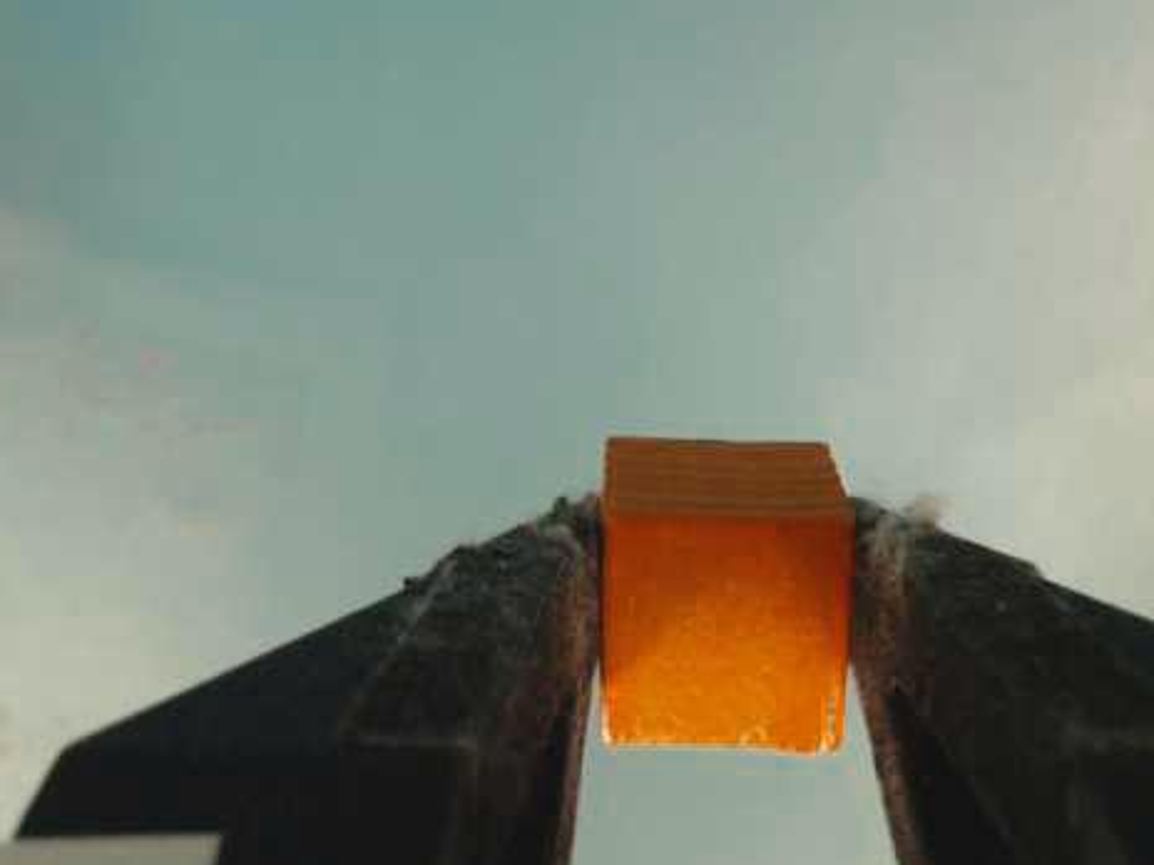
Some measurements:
Q: Ignore everything else; how wide is the orange block @ (724, 617)? No need to be exact. Don't use digits.
A: two centimetres
Q: Find the distance between the orange block @ (724, 617) and the camera. No need to be exact. Don't use digits.
A: fourteen centimetres
